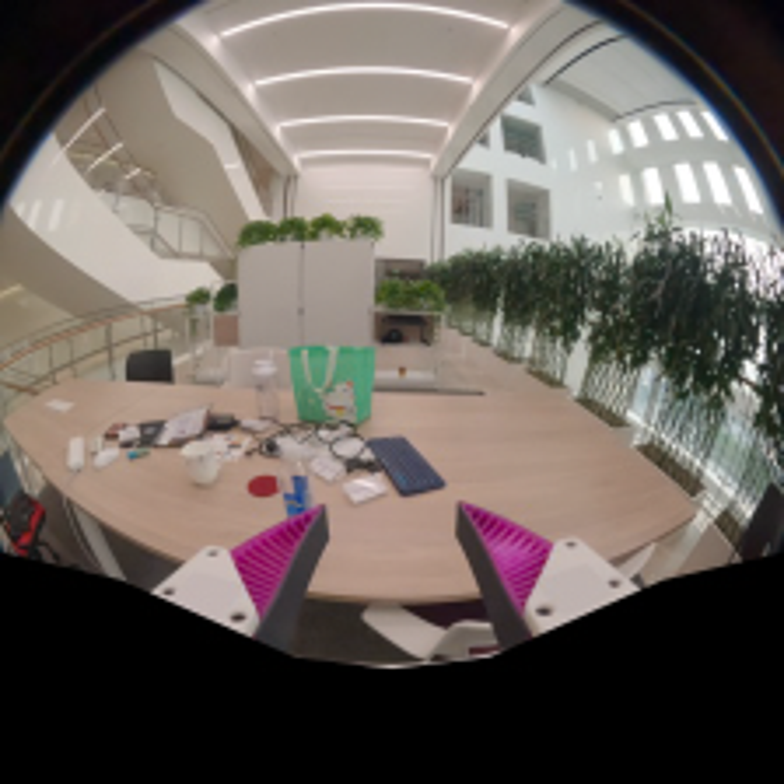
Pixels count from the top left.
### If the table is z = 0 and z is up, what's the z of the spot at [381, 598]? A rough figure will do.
0 inches

